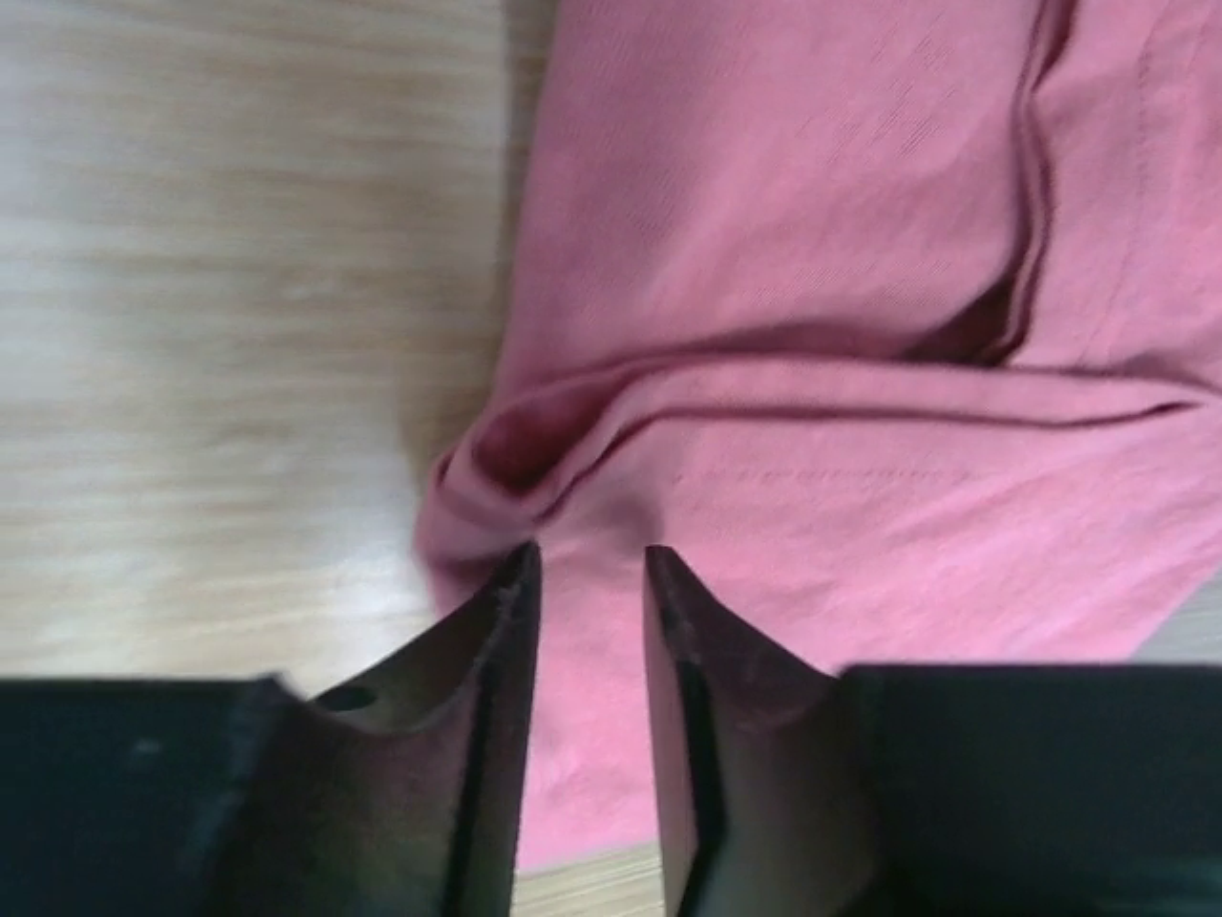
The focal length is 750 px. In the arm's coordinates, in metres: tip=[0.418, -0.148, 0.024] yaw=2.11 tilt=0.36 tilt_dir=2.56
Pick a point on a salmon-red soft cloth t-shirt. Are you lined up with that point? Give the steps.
Salmon-red soft cloth t-shirt: pixel (863, 335)
Spot straight below the gripper: (595, 553)
Offset right in the image: about 0.052 m
Offset up in the image: about 0.040 m
Image right, in the arm's axes = (cos(yaw), sin(yaw)) = (cos(2.11), sin(2.11)) = (-0.513, 0.858)
Image up, in the arm's axes = (-sin(yaw), cos(yaw)) = (-0.858, -0.513)
Move = offset right * image right + offset up * image up = 0.052 * (-0.513, 0.858) + 0.040 * (-0.858, -0.513) = (-0.061, 0.024) m
New position = tip + move = (0.418, -0.148) + (-0.061, 0.024) = (0.357, -0.124) m
Length of the move = sqrt((-0.061)^2 + 0.024^2) = 0.066 m
Lined up (within 0.02 m)? 0.066 >= 0.02, so no
